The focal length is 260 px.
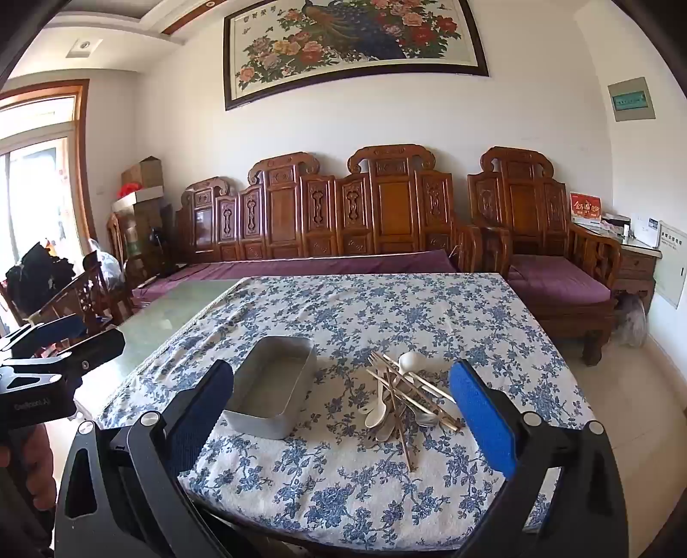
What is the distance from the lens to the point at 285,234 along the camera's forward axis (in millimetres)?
1655

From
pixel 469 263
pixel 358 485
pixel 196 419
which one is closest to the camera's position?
pixel 196 419

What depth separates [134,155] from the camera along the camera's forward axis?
1.799 meters

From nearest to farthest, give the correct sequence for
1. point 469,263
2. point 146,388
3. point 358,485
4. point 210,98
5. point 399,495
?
point 399,495
point 358,485
point 146,388
point 469,263
point 210,98

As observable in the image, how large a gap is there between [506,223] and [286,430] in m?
1.532

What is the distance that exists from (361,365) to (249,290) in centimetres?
55.5

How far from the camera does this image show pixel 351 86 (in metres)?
1.293

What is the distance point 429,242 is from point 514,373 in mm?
1147

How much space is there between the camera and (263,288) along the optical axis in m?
0.897

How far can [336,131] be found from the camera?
1.438 metres

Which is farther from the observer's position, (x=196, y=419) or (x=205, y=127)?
(x=205, y=127)

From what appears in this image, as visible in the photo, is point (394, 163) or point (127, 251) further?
point (127, 251)

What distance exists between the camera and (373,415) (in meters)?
0.373

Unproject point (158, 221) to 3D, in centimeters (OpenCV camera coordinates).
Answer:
(-154.5, -57.7, 178.6)

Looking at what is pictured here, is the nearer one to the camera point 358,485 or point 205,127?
point 358,485

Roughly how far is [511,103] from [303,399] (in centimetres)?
187.6

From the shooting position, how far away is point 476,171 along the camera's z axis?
4.377 ft

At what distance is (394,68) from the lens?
3.836 ft

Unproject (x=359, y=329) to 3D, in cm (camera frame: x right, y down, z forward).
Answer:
(4.1, 9.2, 61.7)

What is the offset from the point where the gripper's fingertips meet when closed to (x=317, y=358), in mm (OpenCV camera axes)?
(-52, 106, 403)

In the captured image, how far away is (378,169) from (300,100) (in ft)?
2.362

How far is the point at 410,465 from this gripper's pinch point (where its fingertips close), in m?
0.268

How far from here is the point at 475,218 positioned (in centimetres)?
134.7

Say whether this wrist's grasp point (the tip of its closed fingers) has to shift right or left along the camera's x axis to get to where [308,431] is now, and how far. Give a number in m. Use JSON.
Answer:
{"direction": "left", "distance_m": 0.053}

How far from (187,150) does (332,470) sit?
2.325 m

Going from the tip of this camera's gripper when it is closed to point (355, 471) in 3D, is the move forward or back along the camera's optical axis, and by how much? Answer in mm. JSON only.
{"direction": "forward", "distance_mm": 162}

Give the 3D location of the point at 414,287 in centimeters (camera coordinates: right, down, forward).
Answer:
(22.4, -0.6, 79.1)
